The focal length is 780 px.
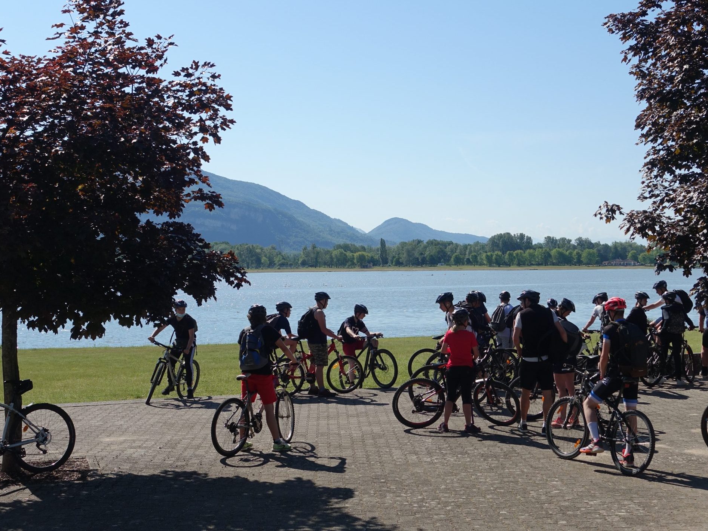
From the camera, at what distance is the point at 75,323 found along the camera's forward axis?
816 centimetres

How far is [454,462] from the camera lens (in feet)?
28.4

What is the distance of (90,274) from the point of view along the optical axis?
320 inches

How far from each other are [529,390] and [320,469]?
340cm

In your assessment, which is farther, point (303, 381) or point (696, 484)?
point (303, 381)

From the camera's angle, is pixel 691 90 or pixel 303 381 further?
pixel 303 381

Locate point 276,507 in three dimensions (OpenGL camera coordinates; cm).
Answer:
(-69, -217, -698)

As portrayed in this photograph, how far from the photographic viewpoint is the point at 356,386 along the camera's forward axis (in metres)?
14.9

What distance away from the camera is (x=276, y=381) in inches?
404

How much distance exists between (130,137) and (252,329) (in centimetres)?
269

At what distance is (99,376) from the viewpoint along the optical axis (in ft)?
59.3

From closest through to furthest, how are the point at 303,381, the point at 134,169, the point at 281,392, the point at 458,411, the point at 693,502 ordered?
the point at 693,502, the point at 134,169, the point at 281,392, the point at 458,411, the point at 303,381

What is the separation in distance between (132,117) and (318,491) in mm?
4313

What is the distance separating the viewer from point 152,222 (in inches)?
356

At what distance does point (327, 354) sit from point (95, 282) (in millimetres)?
6565

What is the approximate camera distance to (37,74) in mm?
8219

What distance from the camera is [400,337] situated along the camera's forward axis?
1172 inches

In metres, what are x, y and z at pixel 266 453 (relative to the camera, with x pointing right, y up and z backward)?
(-1.05, -2.27, -9.41)

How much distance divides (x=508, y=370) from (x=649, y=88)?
5696 mm

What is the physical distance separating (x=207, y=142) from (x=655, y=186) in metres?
6.47

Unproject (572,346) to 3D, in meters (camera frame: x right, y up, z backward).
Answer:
(3.23, -1.20, -11.32)

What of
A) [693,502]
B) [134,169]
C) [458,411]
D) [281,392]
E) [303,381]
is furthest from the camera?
[303,381]
